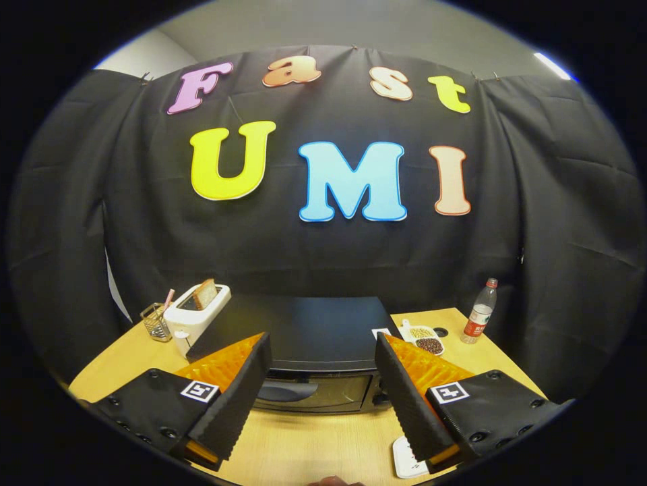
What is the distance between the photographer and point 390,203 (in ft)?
2.152

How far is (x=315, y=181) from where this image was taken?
638 mm

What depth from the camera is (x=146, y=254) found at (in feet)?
2.038

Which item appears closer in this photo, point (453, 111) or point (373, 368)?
point (373, 368)

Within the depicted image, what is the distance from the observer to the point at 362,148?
2.059 feet

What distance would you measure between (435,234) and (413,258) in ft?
0.405

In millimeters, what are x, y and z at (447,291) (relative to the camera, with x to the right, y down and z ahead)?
(473, 211, 716)

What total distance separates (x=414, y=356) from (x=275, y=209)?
0.611 metres

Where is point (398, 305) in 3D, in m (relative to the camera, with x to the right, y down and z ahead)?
(0.266, 0.253, 0.709)

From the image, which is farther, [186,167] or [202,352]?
[186,167]

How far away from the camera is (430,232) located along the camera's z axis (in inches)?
26.65

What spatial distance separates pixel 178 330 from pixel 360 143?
768 mm

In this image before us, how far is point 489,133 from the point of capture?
587 millimetres

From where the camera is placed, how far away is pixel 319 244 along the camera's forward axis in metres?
0.666

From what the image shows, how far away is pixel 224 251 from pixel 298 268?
24.8 cm

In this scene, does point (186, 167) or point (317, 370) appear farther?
point (186, 167)

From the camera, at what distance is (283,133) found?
61.0 centimetres
